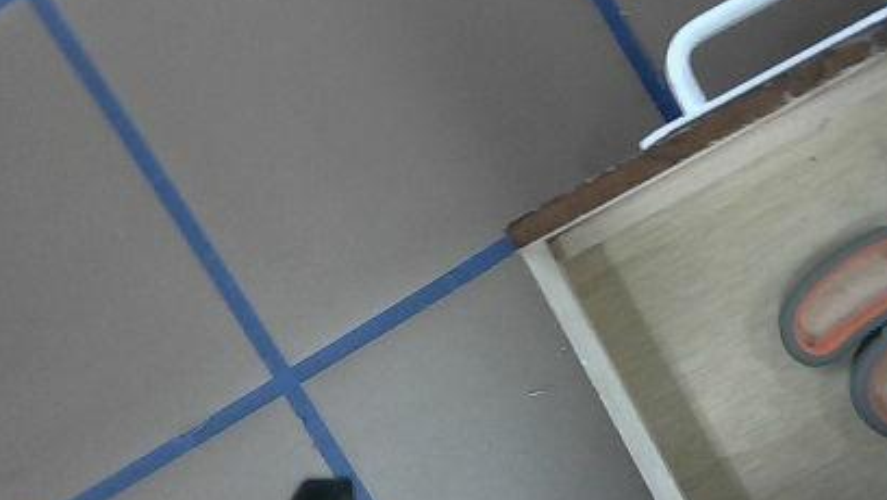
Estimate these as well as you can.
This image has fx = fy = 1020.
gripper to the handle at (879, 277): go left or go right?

Right.

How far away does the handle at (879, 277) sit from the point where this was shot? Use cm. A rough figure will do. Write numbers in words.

Forty centimetres.

